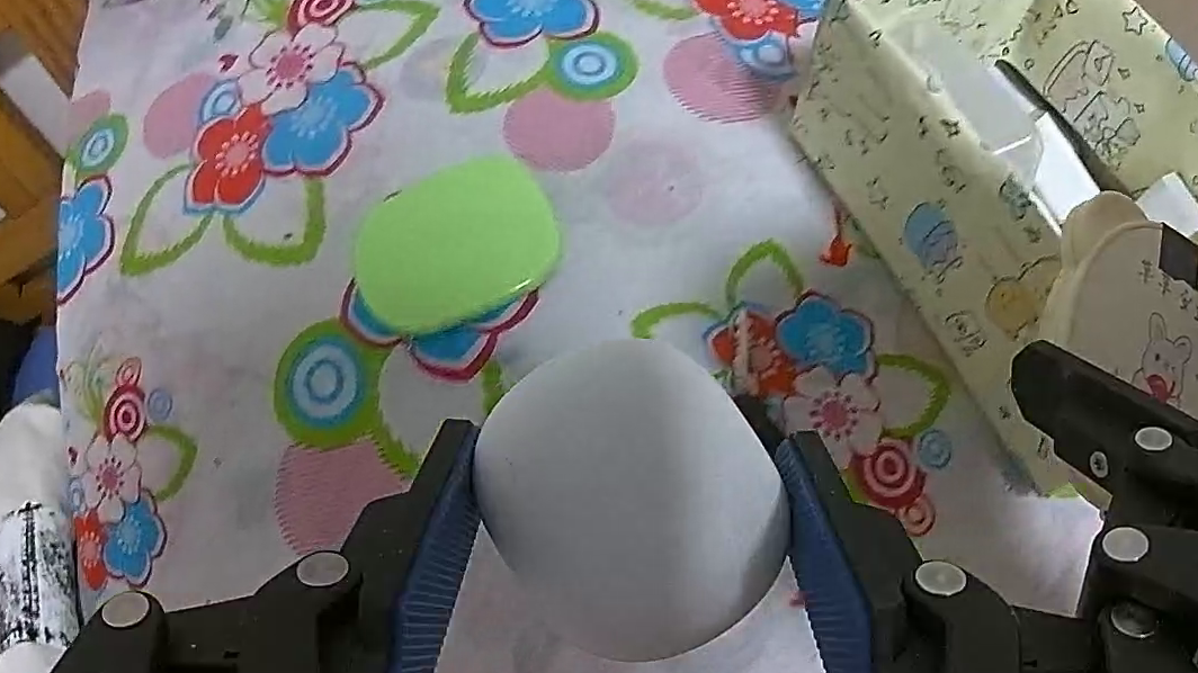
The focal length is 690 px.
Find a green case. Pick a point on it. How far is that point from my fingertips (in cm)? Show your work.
Where the fingertips would meet: at (624, 440), depth ~ 13.1 cm
Green case: at (456, 256), depth ~ 29.4 cm
Forward = object depth - fingertip depth = 29.4 - 13.1 = 16.3 cm
Right of the fingertips ~ -7.3 cm
Down from the fingertips ~ -3.7 cm
Straight-line distance = sqrt(forward**2 + right**2 + down**2) = sqrt(16.3**2 + (-7.3)**2 + (-3.7)**2) = 18.2 cm
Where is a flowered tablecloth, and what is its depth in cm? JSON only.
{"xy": [504, 104], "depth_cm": 34.2}
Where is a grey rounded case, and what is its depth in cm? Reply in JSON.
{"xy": [636, 500], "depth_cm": 10.2}
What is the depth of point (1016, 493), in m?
0.242
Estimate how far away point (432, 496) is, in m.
0.092
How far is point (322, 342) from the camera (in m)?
0.281
